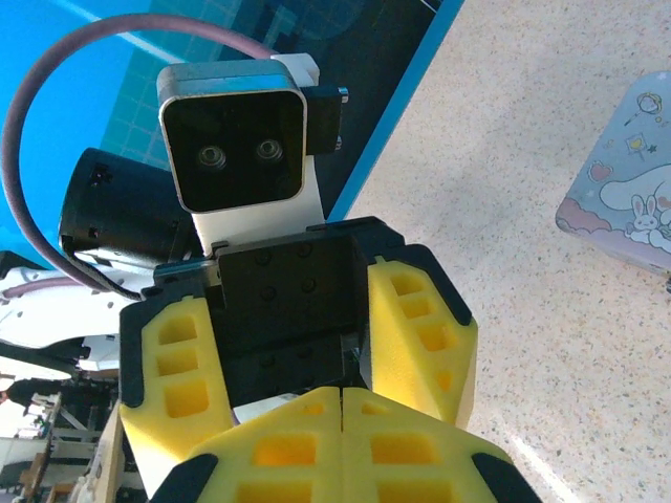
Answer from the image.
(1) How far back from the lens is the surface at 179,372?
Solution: About 11.5 centimetres from the camera.
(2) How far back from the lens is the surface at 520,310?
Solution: About 40.6 centimetres from the camera.
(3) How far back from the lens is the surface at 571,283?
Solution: About 37.3 centimetres from the camera.
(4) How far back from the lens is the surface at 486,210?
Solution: About 48.2 centimetres from the camera.
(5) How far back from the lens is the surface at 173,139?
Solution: About 12.3 centimetres from the camera.
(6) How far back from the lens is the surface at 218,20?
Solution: About 62.1 centimetres from the camera.
